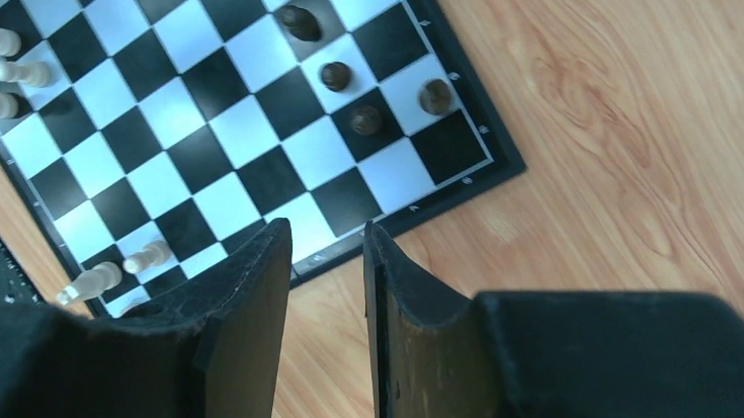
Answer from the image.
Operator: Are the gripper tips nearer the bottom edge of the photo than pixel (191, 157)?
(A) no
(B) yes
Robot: B
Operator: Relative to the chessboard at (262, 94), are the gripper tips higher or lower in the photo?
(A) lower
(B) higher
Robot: A
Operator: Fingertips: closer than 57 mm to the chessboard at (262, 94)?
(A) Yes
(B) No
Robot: B
